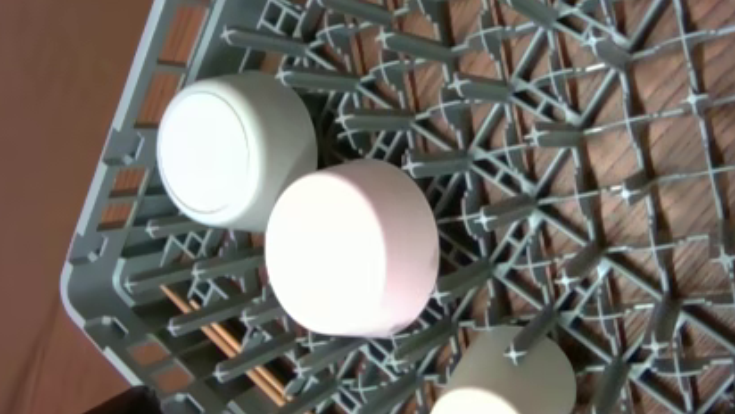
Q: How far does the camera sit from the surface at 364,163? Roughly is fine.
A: The camera is separated from the surface at 364,163 by 37cm.
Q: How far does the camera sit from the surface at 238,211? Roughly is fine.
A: The camera is separated from the surface at 238,211 by 39cm.
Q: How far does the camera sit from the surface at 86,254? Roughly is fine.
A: The camera is separated from the surface at 86,254 by 49cm.
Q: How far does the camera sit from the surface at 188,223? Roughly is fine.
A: The camera is separated from the surface at 188,223 by 51cm.
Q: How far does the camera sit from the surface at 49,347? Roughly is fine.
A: The camera is separated from the surface at 49,347 by 71cm.
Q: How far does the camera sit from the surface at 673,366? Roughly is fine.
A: The camera is separated from the surface at 673,366 by 33cm.
